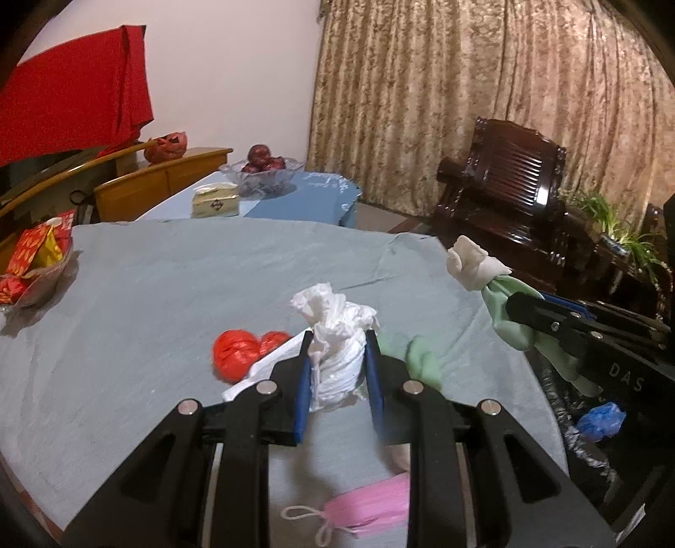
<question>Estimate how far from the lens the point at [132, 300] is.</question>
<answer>It's 0.30 metres away.</answer>
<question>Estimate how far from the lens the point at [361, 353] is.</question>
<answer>It's 0.11 metres away.</answer>
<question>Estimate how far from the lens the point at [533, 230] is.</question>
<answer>It's 1.29 metres away.</answer>
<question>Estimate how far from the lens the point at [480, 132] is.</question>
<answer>It's 1.40 metres away.</answer>
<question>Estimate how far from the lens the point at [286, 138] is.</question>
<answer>It's 2.11 metres away.</answer>
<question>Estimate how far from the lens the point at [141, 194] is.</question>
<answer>It's 0.92 metres away.</answer>
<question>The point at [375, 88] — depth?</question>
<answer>1.81 metres from the camera.</answer>
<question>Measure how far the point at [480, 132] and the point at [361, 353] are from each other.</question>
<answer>They're about 1.90 metres apart.</answer>
